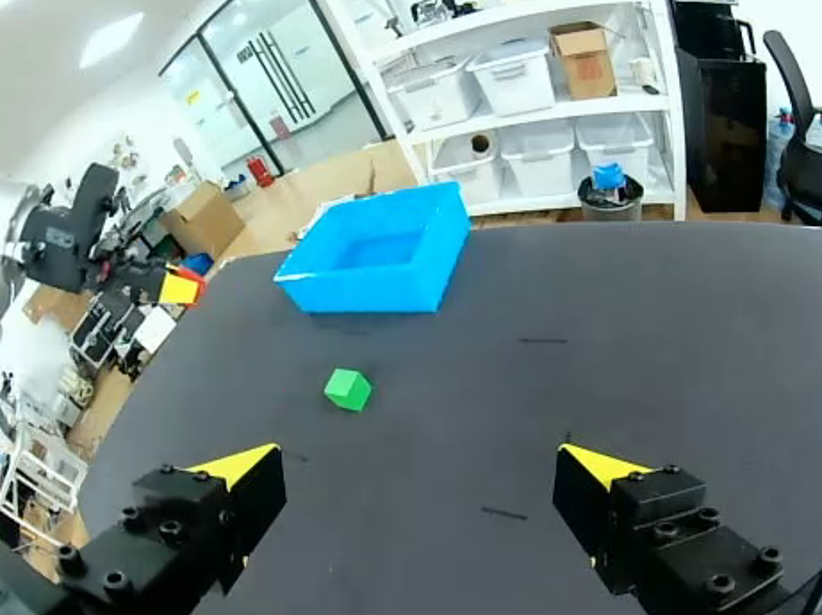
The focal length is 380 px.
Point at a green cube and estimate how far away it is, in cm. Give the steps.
Location: (346, 387)
Opposite edges: (329, 380), (370, 398)
Size in the image = √((370 - 329)² + (398 - 380)²) = 45 px
Real size ≈ 4.4 cm
Depth = focal length · real size / size in the image = 380 · 4.4 / 45 = 37.2 cm
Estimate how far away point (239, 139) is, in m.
3.82
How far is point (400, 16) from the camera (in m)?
1.22
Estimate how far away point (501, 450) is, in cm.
28.3
